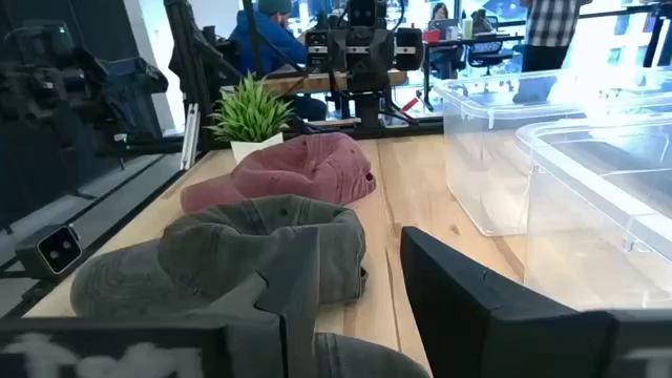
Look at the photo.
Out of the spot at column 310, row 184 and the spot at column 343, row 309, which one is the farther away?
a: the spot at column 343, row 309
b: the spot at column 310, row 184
b: the spot at column 310, row 184
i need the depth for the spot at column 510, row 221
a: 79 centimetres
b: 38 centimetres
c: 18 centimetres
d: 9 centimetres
b: 38 centimetres
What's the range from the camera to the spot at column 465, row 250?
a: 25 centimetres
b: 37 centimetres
b: 37 centimetres
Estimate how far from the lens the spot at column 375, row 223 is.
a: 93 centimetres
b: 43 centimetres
b: 43 centimetres
